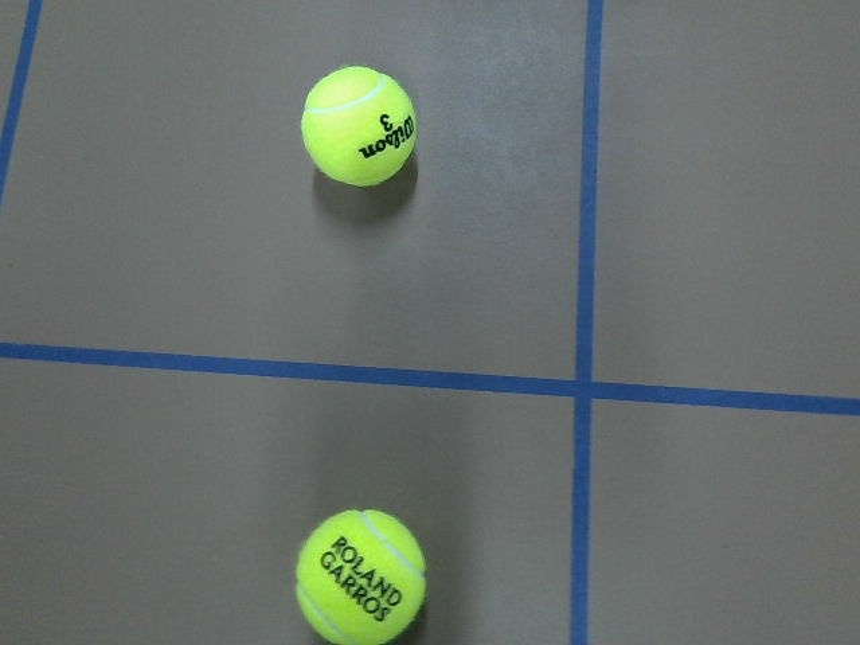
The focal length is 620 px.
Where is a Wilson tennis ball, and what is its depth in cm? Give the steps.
Pixel: (359, 126)
Endpoints: (340, 180), (377, 71)
Apparent span = √((377 − 340)² + (180 − 71)²) = 115 px
True span ≈ 6.5 cm
Distance from the camera = focal length × true span / apparent span = 620 × 6.5 / 115 = 35.0 cm
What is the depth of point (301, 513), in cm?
38.0
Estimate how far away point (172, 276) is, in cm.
41.1
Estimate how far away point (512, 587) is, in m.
0.36
